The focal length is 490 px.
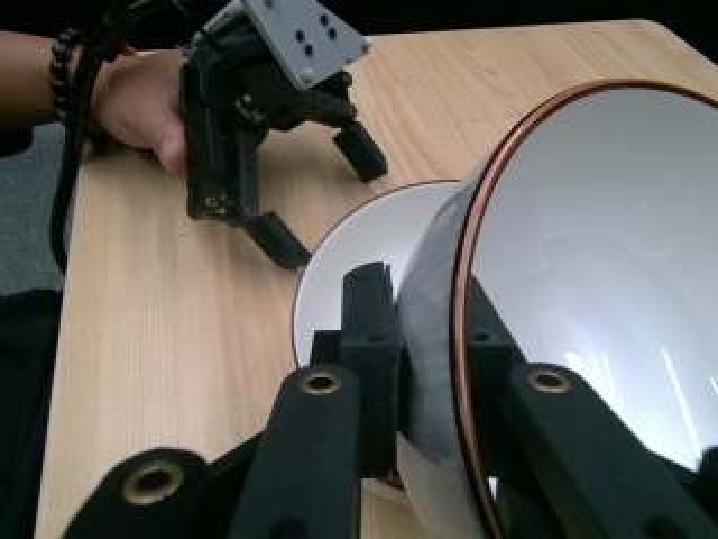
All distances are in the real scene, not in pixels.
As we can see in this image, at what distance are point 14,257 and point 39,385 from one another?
37.84 inches

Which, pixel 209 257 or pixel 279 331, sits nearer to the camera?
pixel 279 331

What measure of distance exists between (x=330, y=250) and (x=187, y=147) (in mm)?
120

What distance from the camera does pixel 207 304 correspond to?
27.7 cm

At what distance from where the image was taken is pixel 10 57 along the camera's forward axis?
300mm

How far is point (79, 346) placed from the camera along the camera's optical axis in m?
0.256

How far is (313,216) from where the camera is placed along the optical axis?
326 mm

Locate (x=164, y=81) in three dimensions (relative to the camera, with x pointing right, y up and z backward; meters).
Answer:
(-0.114, 0.110, -0.288)

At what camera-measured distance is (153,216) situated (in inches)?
12.44

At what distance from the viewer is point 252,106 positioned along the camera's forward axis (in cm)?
26.2

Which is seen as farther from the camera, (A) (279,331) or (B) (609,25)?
(B) (609,25)

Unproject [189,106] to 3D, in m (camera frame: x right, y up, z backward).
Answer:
(-0.090, 0.086, -0.259)

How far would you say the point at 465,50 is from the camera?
0.483 meters

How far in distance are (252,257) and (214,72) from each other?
106 mm

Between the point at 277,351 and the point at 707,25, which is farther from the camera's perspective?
the point at 707,25

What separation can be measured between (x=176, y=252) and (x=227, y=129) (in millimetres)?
85

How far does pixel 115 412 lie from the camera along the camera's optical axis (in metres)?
0.235
